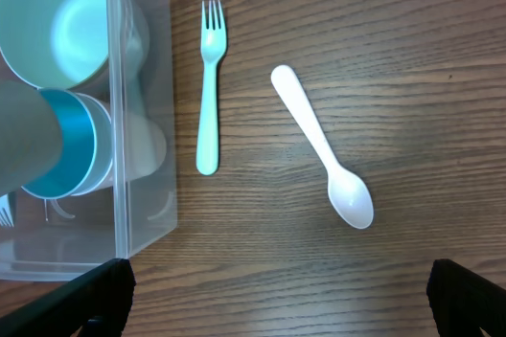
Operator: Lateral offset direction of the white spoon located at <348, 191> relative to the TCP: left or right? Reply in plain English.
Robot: The white spoon located at <348, 191> lies to the gripper's right.
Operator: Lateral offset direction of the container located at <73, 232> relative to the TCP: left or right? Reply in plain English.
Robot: The container located at <73, 232> lies to the gripper's left.
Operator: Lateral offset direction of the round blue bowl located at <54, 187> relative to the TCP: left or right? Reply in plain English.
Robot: The round blue bowl located at <54, 187> lies to the gripper's left.
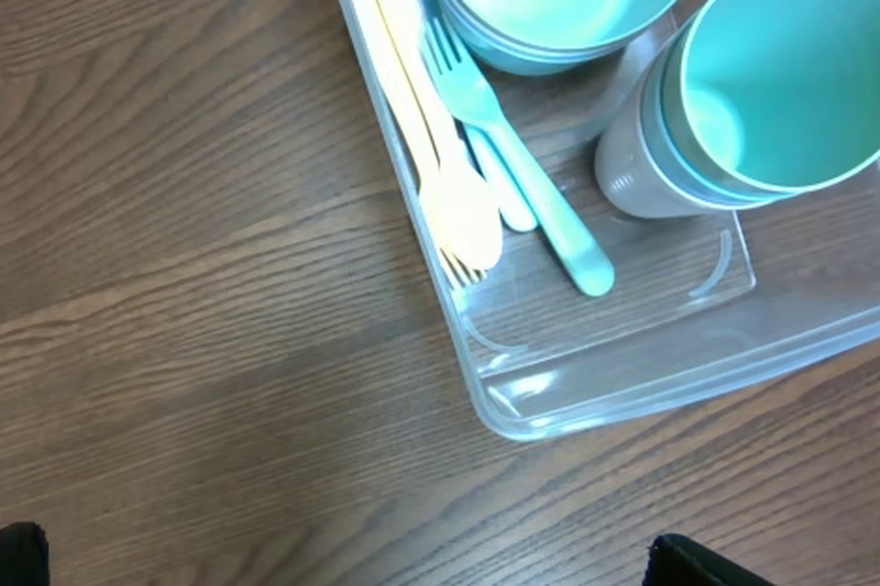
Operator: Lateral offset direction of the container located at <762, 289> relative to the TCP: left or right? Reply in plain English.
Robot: The container located at <762, 289> lies to the gripper's right.
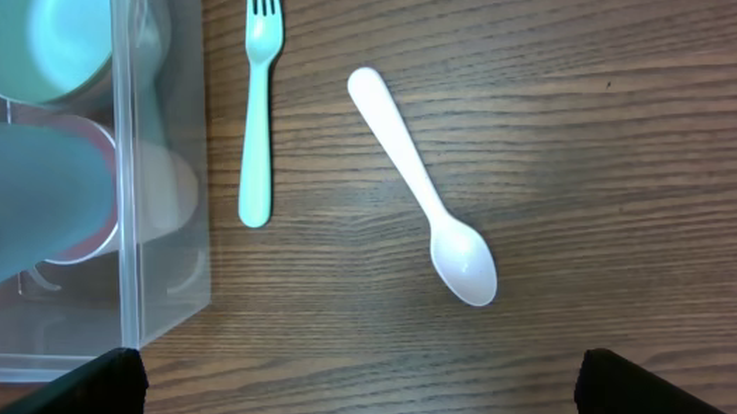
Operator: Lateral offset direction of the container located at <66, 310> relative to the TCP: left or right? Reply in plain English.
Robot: The container located at <66, 310> lies to the gripper's left.
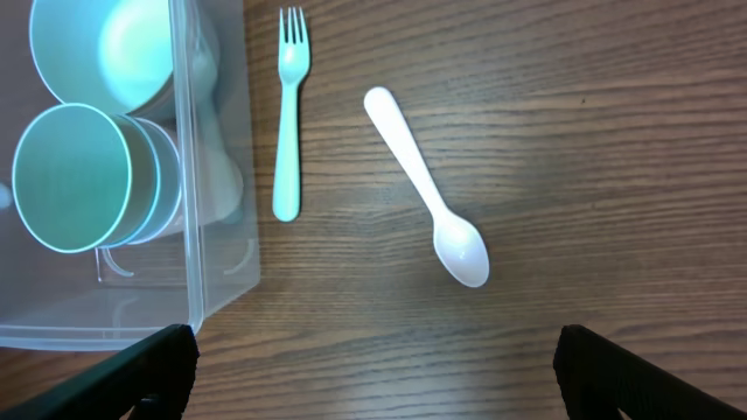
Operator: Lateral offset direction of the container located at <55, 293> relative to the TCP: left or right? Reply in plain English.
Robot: The container located at <55, 293> lies to the gripper's left.
